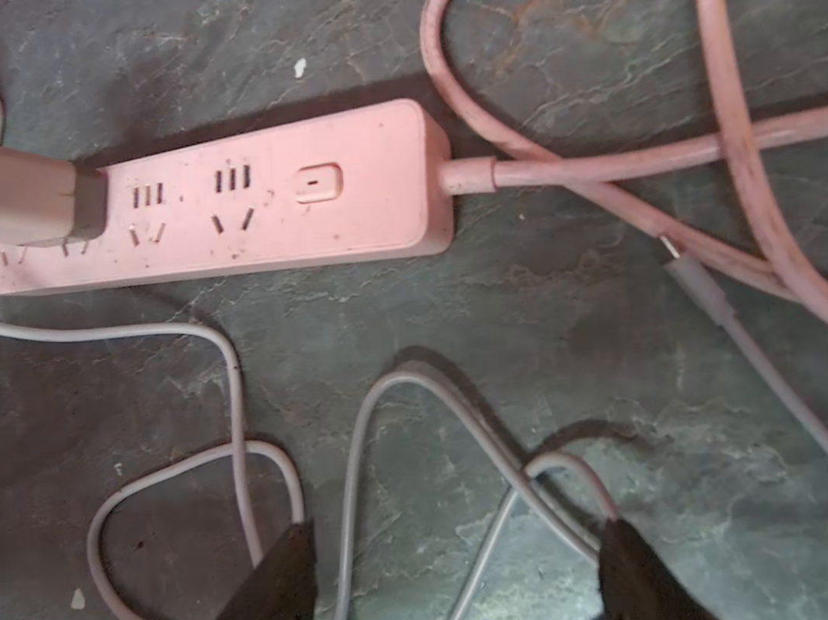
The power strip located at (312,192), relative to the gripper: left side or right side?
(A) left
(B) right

A

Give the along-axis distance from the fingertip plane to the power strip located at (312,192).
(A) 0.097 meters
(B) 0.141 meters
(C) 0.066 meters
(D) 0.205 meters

A

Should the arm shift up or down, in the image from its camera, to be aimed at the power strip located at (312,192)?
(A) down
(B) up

B

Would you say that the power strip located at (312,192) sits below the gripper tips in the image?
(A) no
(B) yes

A

